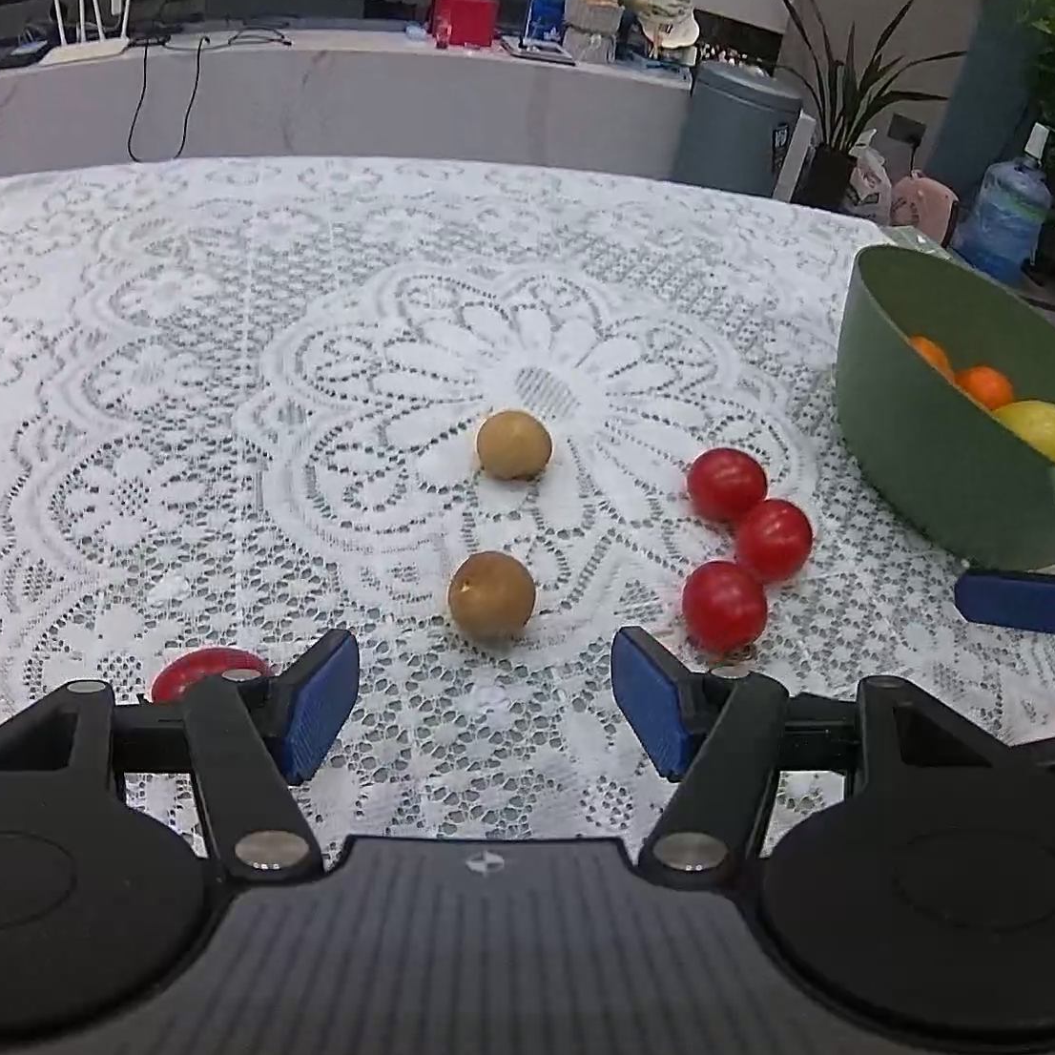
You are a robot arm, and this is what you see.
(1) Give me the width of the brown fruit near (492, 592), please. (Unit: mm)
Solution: Approximately 26 millimeters.
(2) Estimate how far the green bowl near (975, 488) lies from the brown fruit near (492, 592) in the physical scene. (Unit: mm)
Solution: Approximately 195 millimeters.
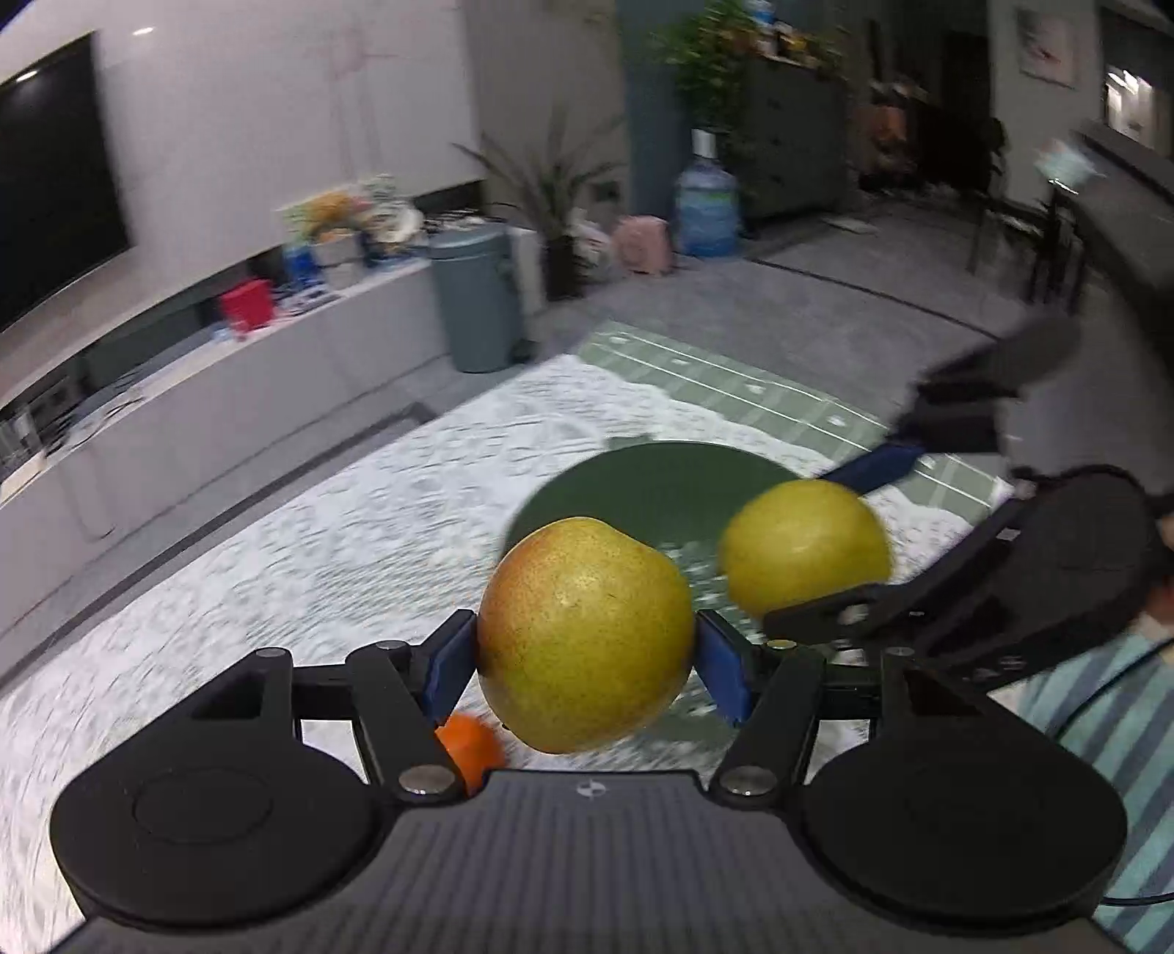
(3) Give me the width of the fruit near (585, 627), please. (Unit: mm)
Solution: Approximately 53 millimeters.
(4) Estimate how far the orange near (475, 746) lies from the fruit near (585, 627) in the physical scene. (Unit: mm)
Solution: Approximately 173 millimeters.
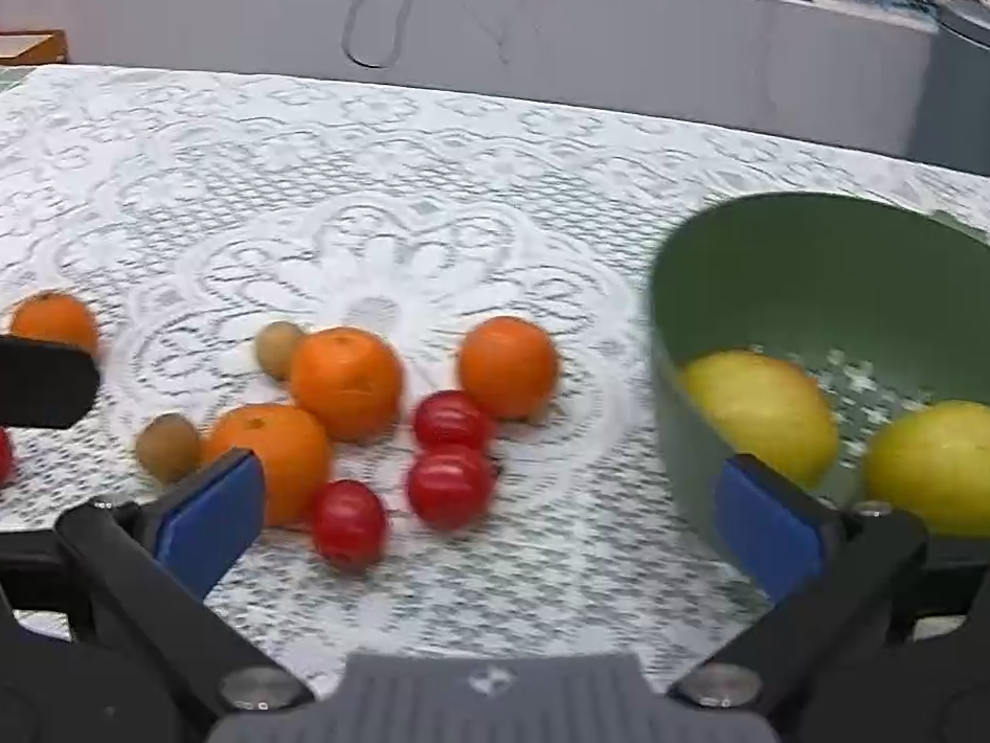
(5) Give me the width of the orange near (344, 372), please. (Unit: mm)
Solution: Approximately 45 millimeters.
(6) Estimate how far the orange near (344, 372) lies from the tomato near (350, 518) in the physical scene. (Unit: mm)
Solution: Approximately 62 millimeters.
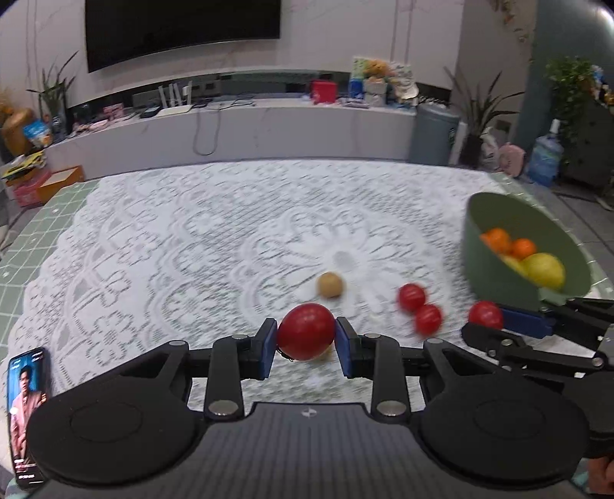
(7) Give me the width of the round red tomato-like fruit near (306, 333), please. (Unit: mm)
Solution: Approximately 27 millimeters.
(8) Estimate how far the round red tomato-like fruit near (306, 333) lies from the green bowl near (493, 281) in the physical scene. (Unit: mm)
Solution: Approximately 214 millimeters.
